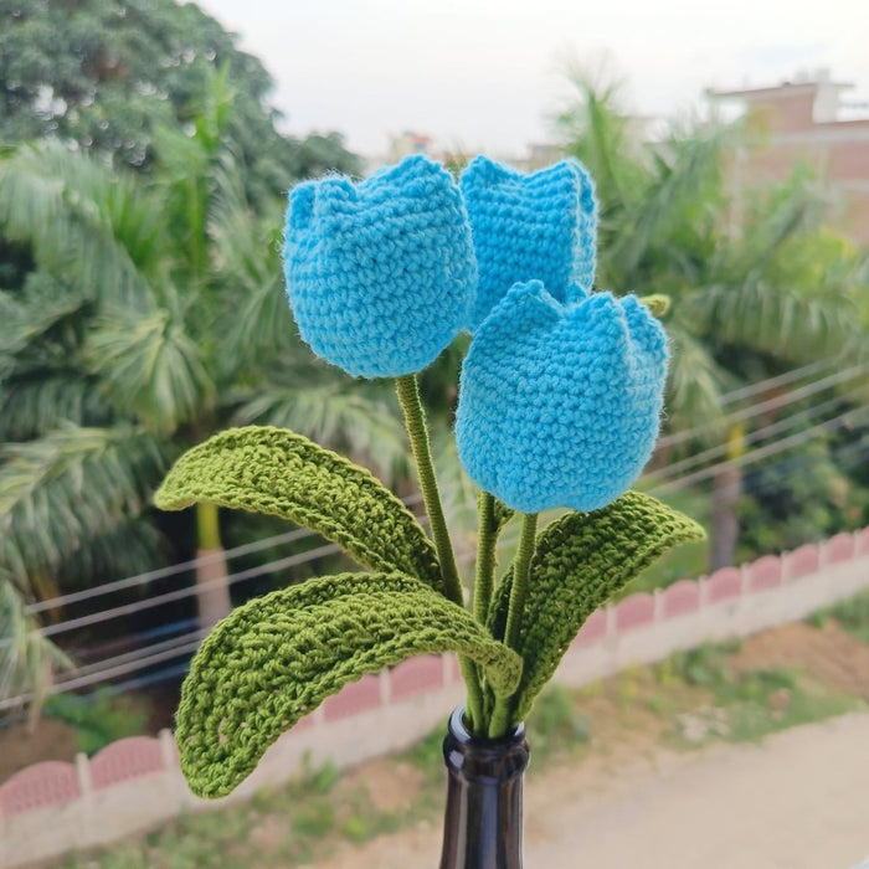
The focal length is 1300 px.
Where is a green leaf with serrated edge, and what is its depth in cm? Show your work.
Position in the image: (312, 663)
Endpoints: (178, 720), (458, 606)
Span in the image = sqrt((458 - 178)^2 + (720 - 606)^2) = 302 px
Physical span ≈ 8.9 cm
Distance = focal length * physical span / span in the image = 1300 * 8.9 / 302 = 38.3 cm
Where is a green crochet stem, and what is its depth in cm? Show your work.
Position in the image: (438, 525)
Endpoints: (406, 376), (478, 726)
Span in the image = sqrt((478 - 406)^2 + (726 - 376)^2) = 357 px
Physical span ≈ 11.9 cm
Distance = focal length * physical span / span in the image = 1300 * 11.9 / 357 = 43.3 cm
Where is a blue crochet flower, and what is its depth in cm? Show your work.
Position in the image: (560, 397)
Endpoints: (513, 507), (607, 293)
Span in the image = sqrt((607 - 513)^2 + (507 - 293)^2) = 234 px
Physical span ≈ 6.7 cm
Distance = focal length * physical span / span in the image = 1300 * 6.7 / 234 = 37.2 cm
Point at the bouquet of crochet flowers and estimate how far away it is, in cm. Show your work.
Position in the image: (508, 445)
Endpoints: (225, 792), (567, 162)
Span in the image = sqrt((567 - 225)^2 + (792 - 162)^2) = 717 px
Physical span ≈ 21.1 cm
Distance = focal length * physical span / span in the image = 1300 * 21.1 / 717 = 38.3 cm
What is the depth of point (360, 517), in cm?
43.7
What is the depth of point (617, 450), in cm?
36.8
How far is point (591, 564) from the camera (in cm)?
43.4
